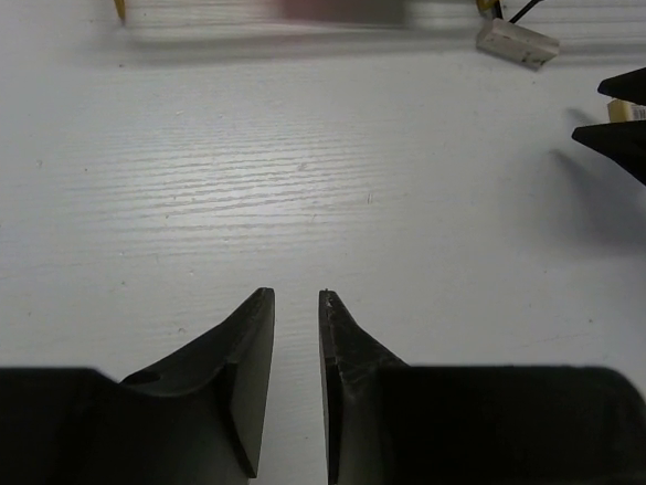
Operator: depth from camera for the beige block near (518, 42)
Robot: Depth: 307 millimeters.
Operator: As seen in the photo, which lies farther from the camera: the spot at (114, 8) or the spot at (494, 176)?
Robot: The spot at (494, 176) is more distant.
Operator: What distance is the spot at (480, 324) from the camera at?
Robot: About 295 millimeters from the camera.
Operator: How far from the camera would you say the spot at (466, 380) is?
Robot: Roughly 34 millimeters.
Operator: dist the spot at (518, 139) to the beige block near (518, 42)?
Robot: Somewhere around 67 millimeters.
